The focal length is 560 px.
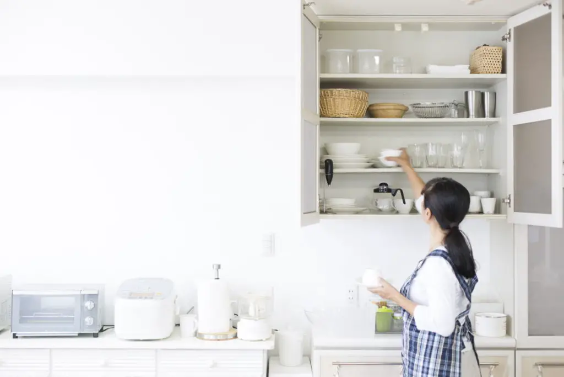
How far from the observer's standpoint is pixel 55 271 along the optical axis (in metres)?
3.09

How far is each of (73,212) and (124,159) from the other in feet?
1.34

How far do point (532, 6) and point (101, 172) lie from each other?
7.82 ft

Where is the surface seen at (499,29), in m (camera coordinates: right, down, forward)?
(1.17, -0.85, 2.98)

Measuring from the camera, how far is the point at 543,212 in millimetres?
2588

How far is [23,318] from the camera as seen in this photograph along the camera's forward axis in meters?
2.79

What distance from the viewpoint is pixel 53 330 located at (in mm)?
2789

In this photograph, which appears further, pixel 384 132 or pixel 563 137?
pixel 384 132

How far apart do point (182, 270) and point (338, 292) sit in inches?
34.4

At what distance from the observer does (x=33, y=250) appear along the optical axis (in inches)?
122

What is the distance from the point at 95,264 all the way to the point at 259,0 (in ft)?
5.57

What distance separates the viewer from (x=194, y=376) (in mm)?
2699

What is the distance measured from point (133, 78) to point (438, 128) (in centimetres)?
170

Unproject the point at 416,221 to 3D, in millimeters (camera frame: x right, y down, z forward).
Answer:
(742, 179, 3064)

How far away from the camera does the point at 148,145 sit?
3.10 meters

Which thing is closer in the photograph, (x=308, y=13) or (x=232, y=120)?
(x=308, y=13)

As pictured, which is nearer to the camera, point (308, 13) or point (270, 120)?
point (308, 13)

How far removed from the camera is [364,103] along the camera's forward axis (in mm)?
2834

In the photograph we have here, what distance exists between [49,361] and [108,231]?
2.40 ft

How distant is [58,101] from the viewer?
3.09m

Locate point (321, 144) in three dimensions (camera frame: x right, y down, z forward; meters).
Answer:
(0.22, -0.24, 3.03)
